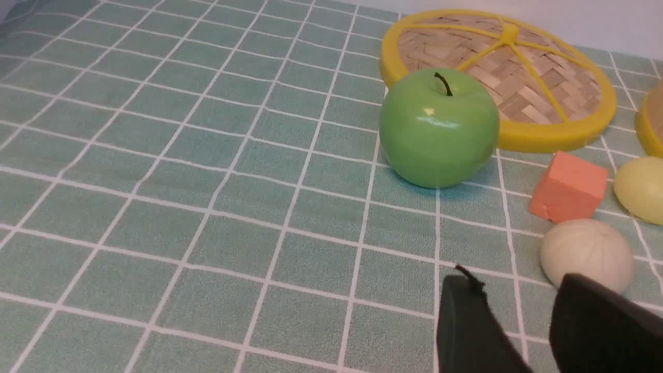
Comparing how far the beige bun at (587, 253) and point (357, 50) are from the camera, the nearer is the beige bun at (587, 253).
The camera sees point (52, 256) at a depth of 248 mm.
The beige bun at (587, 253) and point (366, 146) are 164 mm apart.
